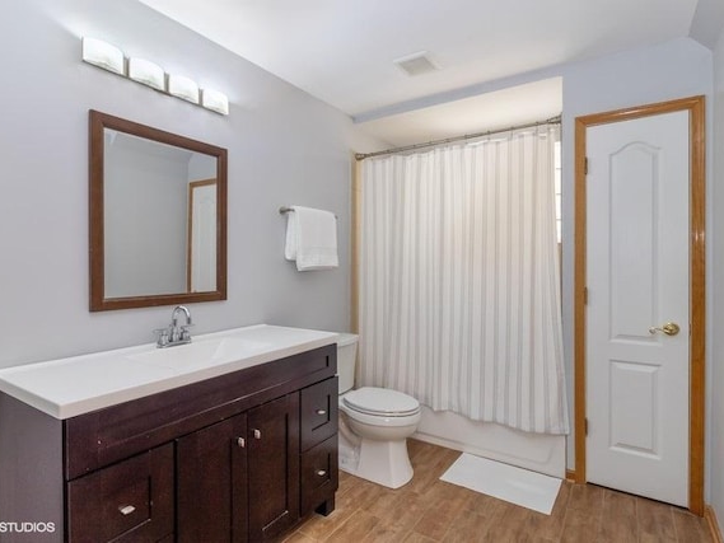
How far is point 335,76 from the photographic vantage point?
2430mm

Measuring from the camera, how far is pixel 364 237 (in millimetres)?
3034

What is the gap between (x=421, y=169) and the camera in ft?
9.19

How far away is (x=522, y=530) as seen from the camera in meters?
1.90

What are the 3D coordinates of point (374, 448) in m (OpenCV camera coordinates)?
(0.07, 1.01, 2.36)

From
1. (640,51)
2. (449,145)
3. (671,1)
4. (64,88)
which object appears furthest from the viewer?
(449,145)

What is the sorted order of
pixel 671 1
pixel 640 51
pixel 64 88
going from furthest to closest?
pixel 640 51, pixel 671 1, pixel 64 88

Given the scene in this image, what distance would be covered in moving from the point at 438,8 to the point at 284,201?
49.6 inches

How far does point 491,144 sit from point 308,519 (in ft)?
7.51

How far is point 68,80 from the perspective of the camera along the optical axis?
4.91ft

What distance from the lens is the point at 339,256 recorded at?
2.97m

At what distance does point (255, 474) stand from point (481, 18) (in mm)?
2165

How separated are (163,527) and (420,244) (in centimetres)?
208

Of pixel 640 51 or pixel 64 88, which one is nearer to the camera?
pixel 64 88

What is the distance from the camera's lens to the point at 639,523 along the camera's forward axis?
197 cm

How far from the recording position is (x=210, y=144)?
2.01 meters

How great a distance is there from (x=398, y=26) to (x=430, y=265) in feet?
4.61

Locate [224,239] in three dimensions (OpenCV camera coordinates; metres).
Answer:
(-0.70, -0.16, 2.08)

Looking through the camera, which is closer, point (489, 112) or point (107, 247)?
point (107, 247)

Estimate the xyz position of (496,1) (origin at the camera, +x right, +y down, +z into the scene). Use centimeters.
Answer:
(57, -113, 175)

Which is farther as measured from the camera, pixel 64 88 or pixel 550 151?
pixel 550 151

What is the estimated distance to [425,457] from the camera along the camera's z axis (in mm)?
2639

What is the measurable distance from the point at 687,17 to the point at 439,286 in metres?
1.77
